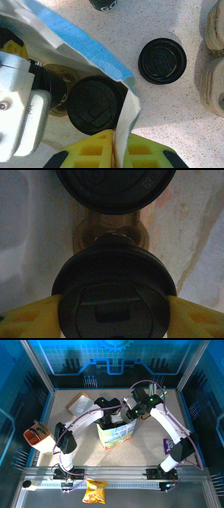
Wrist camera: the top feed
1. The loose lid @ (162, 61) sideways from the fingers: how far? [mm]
100 millimeters to the right
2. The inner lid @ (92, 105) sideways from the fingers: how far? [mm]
30 millimeters to the left
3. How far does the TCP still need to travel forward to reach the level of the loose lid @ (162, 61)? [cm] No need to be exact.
about 20 centimeters
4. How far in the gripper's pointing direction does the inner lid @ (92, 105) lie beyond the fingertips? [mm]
about 94 millimeters
